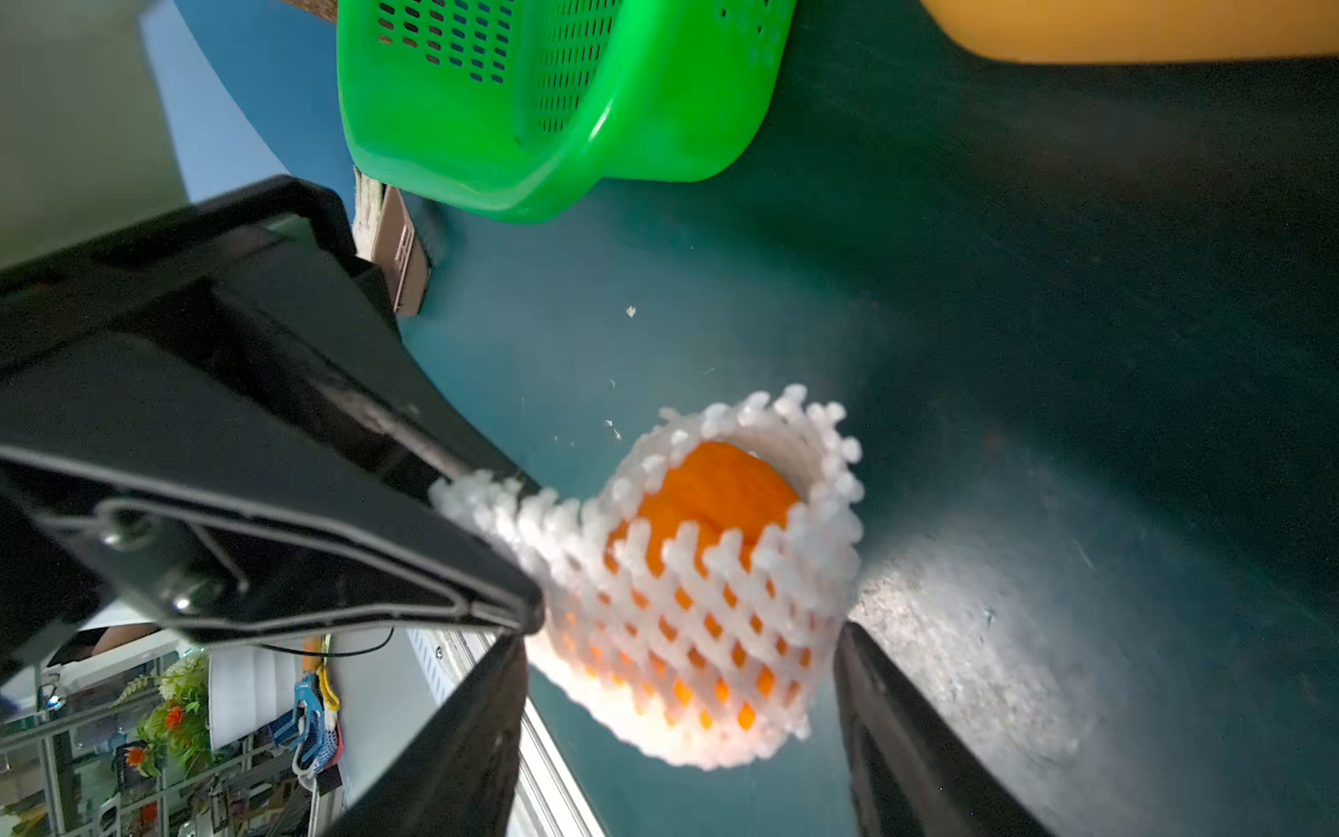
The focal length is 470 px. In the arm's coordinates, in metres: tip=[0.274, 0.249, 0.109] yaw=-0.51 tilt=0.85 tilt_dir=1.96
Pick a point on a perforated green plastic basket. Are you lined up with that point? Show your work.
Perforated green plastic basket: at (504, 102)
Going straight down, the gripper lands at: (673, 662)
Offset right in the image ≈ -0.219 m
Offset up in the image ≈ 0.230 m
Image right, in the arm's axes = (cos(yaw), sin(yaw)) = (cos(-0.51), sin(-0.51)) = (0.873, -0.488)
Image up, in the arm's axes = (-sin(yaw), cos(yaw)) = (0.488, 0.873)
Move = offset right × image right + offset up × image up = -0.219 × (0.873, -0.488) + 0.230 × (0.488, 0.873) = (-0.079, 0.308) m
New position = tip + move = (0.274, 0.249) + (-0.079, 0.308) = (0.195, 0.557) m
Distance to move = √((-0.079)² + 0.308²) = 0.318 m
Lined up (within 0.02 m)? 0.318 ≥ 0.02, so no
